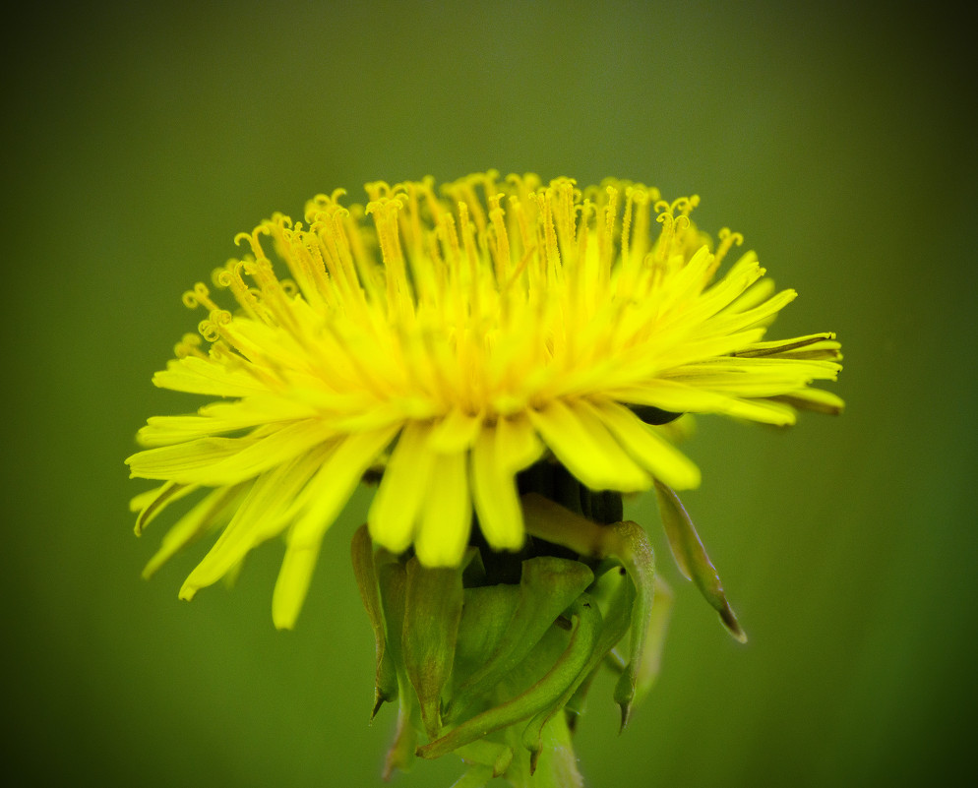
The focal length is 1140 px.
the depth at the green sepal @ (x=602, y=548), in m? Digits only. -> 0.063
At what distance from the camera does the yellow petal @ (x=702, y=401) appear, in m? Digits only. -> 0.060
